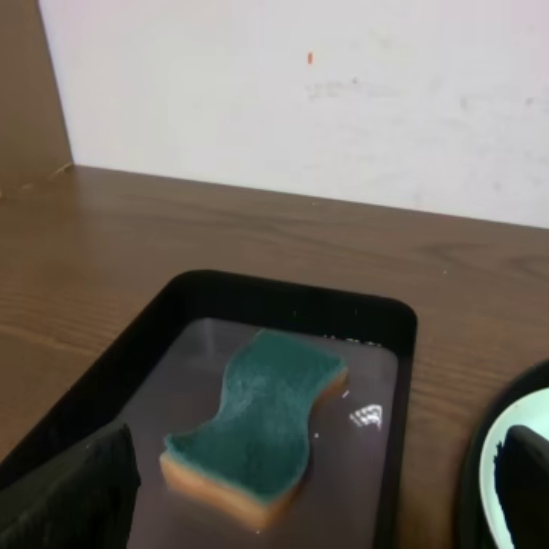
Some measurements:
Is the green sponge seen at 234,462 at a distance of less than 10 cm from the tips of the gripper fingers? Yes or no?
No.
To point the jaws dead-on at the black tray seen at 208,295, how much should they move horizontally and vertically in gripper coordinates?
8.7 cm left and 11.4 cm down.
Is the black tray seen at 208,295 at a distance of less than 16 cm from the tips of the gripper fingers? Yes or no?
No.
